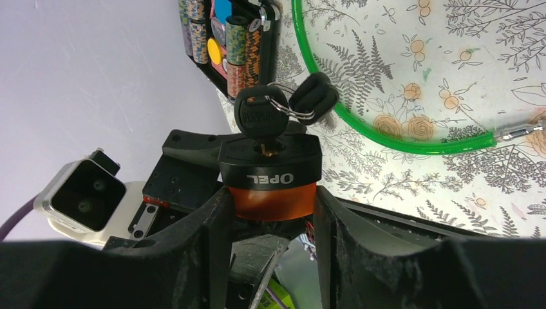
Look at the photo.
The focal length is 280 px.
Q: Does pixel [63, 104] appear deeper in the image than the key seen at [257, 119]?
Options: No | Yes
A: Yes
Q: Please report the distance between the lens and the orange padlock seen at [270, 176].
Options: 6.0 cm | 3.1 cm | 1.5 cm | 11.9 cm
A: 11.9 cm
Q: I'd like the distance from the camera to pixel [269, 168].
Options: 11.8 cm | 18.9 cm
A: 11.8 cm
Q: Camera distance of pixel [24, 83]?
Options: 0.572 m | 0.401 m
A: 0.572 m
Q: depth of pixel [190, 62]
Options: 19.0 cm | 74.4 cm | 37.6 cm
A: 74.4 cm
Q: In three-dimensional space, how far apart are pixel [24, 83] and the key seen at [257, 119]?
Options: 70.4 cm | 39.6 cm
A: 70.4 cm
